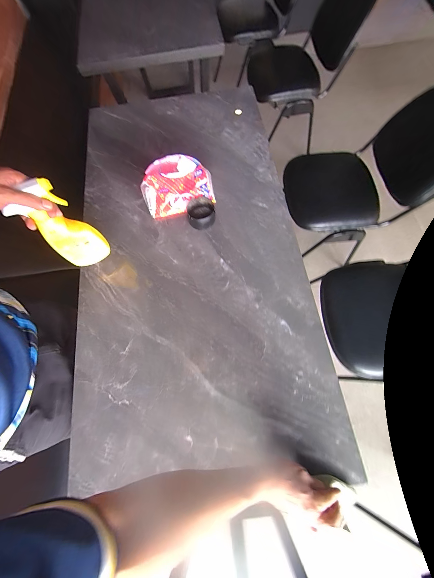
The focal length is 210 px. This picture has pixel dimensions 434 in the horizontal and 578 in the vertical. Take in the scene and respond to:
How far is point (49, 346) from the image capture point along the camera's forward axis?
1.517 ft

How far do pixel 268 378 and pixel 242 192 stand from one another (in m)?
0.519

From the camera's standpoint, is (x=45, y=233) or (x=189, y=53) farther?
(x=189, y=53)

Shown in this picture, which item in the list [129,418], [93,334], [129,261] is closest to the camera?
[129,418]

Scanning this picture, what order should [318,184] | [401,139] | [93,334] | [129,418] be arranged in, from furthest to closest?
1. [318,184]
2. [401,139]
3. [93,334]
4. [129,418]

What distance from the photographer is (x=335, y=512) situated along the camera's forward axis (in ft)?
1.163

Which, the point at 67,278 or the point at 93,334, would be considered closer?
the point at 93,334

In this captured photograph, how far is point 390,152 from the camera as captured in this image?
108.1 centimetres

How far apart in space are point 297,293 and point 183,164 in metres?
0.463

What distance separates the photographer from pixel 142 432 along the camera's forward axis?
452 millimetres

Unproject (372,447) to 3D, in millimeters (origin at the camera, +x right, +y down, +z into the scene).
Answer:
(805, 821, 1083)

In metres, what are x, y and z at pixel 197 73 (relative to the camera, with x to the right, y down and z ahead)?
(-0.191, -2.148, 2.075)

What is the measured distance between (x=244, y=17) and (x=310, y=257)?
169.3cm

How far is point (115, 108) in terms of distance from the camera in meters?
0.790

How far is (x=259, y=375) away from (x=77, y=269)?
3.215ft

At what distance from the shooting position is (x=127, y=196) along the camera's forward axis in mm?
644

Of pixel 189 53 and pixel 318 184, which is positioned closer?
pixel 189 53

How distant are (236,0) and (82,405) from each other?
2547 mm

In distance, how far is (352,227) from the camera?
93.9cm

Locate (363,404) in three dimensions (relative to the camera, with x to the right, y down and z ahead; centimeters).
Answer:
(79.1, 62.6, 112.9)

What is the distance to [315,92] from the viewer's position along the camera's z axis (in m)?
1.240

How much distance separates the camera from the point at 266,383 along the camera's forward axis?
0.473 metres

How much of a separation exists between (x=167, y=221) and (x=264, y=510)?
126.5 centimetres
